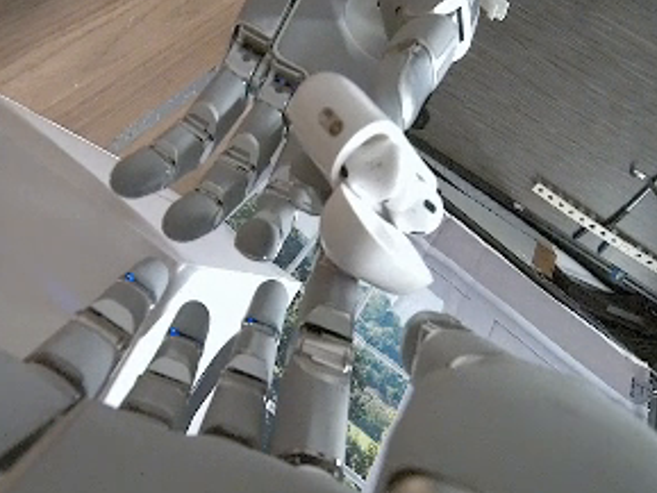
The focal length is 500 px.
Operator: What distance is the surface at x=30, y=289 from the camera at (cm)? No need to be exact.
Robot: About 19 cm.
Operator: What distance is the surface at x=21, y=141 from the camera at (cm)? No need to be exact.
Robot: About 20 cm.
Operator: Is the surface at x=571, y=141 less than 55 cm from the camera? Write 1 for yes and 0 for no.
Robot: 0
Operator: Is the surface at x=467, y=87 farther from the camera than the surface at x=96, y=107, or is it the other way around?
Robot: The surface at x=467, y=87.
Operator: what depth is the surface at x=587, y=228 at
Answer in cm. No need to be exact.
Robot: About 121 cm.
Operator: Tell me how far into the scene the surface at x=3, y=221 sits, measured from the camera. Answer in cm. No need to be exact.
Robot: About 19 cm.
